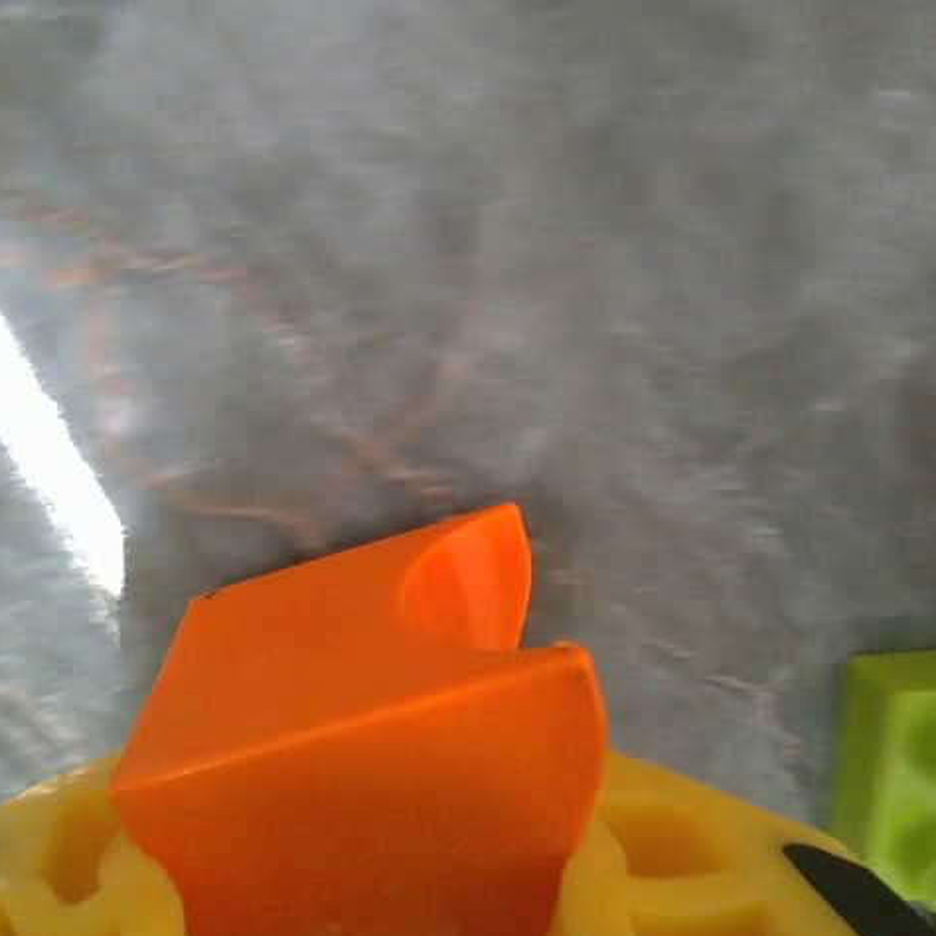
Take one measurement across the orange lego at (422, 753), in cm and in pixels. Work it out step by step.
True size ≈ 3.8 cm
Edge pixels: (133, 840), (599, 700)
Size in the image = √((599 − 133)² + (840 − 700)²) = 487 px
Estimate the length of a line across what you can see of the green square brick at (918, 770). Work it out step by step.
True size ≈ 3.1 cm
Edge pixels: (918, 652), (918, 899)
Size in the image = 899 − 652 = 247 px
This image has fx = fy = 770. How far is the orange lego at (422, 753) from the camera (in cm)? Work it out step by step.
Distance from the camera = focal length × true size ÷ size in the image = 770 × 3.8 ÷ 487 = 6.0 cm
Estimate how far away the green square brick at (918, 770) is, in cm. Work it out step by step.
Distance from the camera = focal length × true size ÷ size in the image = 770 × 3.1 ÷ 247 = 9.7 cm
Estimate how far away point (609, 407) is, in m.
0.089
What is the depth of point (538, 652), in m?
0.060
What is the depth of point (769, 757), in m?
0.104
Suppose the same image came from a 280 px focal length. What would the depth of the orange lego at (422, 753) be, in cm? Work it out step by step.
Distance from the camera = focal length × true size ÷ size in the image = 280 × 3.8 ÷ 487 = 2.2 cm
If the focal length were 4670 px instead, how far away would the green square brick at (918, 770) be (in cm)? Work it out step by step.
Distance from the camera = focal length × true size ÷ size in the image = 4670 × 3.1 ÷ 247 = 58.6 cm
